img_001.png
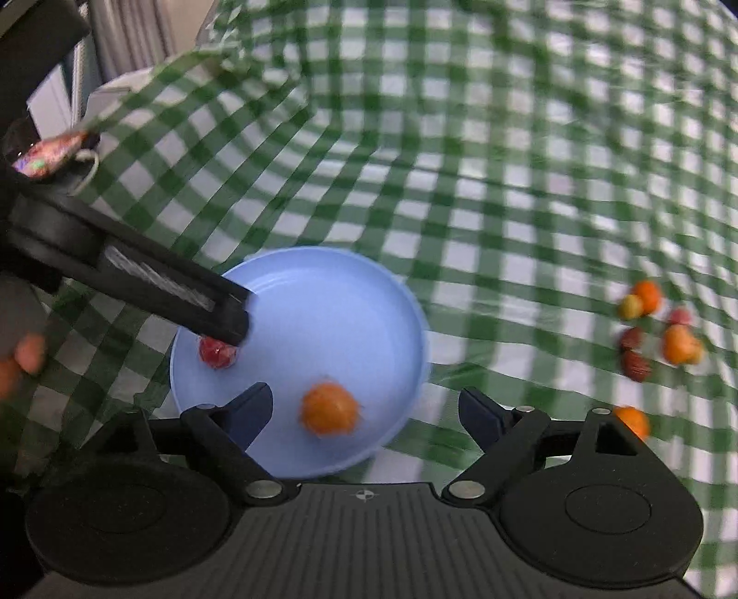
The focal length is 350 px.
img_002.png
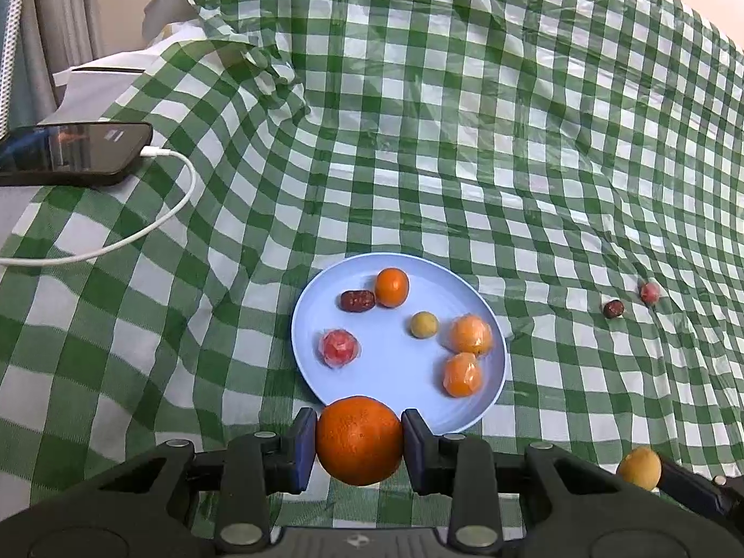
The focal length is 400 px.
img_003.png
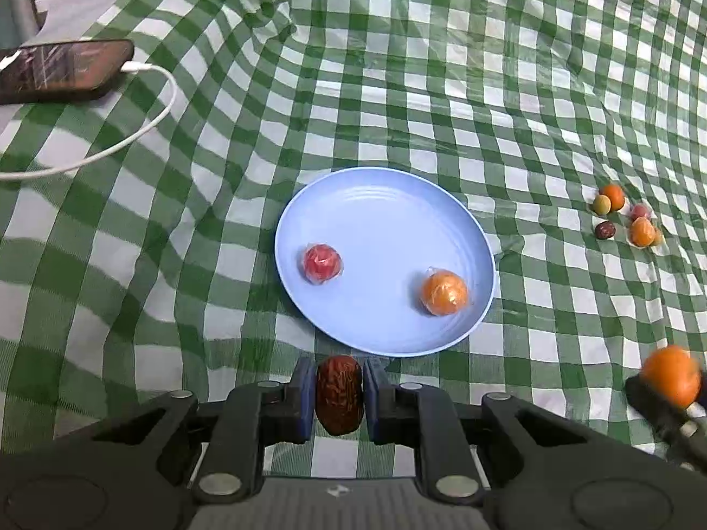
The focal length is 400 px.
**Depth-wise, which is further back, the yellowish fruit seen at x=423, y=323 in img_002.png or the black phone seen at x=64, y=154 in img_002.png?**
The yellowish fruit is the farther one.

